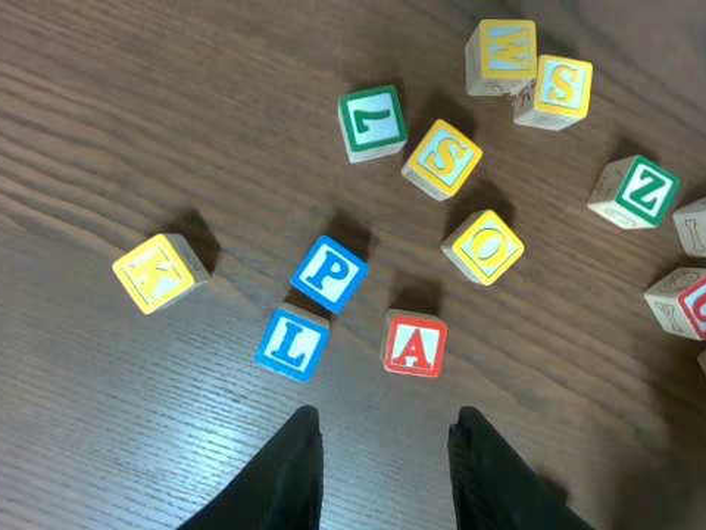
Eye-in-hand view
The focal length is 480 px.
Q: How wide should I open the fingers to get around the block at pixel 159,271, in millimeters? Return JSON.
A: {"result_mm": 36}
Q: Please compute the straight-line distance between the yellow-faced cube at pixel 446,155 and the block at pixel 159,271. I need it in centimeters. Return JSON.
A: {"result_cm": 15.5}
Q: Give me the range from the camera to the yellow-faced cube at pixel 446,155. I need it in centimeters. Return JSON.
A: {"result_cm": 24.6}
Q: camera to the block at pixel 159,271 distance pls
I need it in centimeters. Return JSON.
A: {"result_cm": 23.5}
